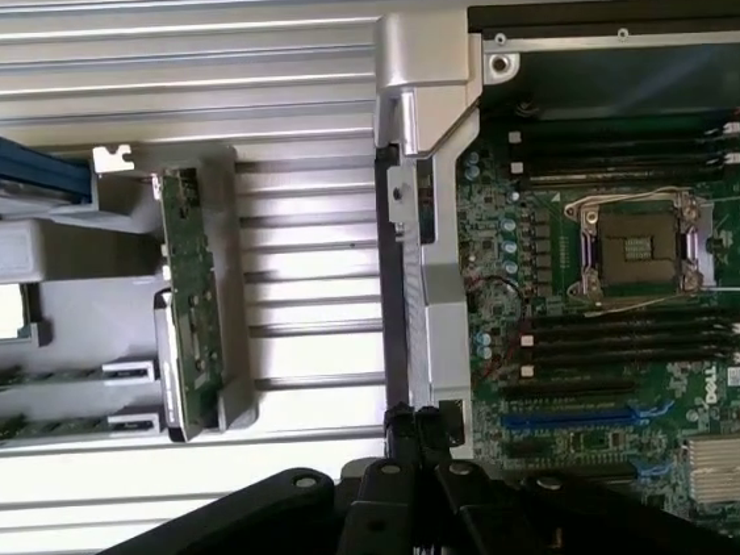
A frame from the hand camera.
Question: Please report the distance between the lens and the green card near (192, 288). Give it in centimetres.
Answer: 31.8cm

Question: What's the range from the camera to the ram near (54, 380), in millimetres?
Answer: 361mm

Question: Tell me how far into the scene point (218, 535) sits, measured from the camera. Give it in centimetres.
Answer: 8.4cm

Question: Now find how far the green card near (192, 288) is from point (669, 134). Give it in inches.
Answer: 13.2in

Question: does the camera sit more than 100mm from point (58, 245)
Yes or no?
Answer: Yes

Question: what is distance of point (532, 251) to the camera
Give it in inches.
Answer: 14.0in

